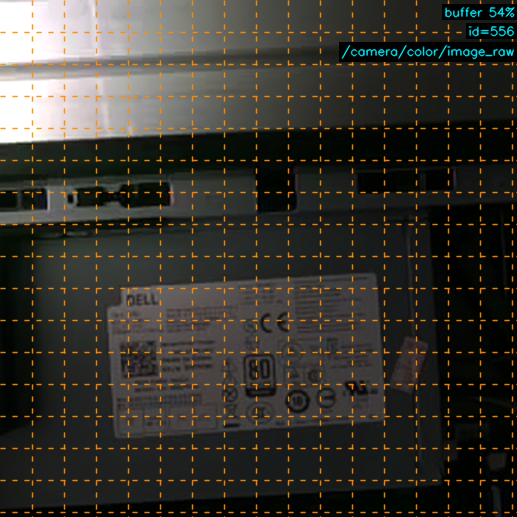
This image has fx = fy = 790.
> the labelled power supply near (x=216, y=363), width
77 millimetres
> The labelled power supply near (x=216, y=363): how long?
112 millimetres
